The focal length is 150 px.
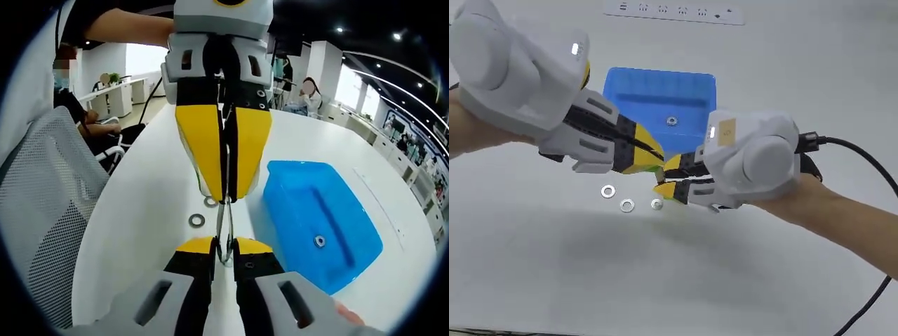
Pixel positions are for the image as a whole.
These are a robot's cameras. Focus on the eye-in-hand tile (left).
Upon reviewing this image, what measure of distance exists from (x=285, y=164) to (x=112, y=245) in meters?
0.238

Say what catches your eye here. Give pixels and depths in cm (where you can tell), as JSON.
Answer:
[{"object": "tweezers", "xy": [225, 224]}, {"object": "white column", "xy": [324, 67], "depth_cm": 244.7}]

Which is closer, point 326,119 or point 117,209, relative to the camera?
point 117,209

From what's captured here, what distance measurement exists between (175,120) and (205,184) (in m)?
0.394

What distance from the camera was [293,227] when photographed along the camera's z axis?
126 mm

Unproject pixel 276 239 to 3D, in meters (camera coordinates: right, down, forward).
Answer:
(0.059, 0.080, 0.154)

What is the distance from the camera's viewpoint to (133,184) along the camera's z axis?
0.197 m

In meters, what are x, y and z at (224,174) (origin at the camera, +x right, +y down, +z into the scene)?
(0.000, 0.001, 0.070)

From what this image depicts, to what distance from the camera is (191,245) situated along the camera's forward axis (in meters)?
0.088

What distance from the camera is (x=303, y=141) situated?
388 mm

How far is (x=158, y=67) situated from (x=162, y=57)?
1.182 feet

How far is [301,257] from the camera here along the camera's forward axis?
10.6cm

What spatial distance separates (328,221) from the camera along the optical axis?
0.172 meters

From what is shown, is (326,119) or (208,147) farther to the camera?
(326,119)

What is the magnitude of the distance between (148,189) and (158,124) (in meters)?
0.251

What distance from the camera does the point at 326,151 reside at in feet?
1.166

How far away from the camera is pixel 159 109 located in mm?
2873

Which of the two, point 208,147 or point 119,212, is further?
point 119,212
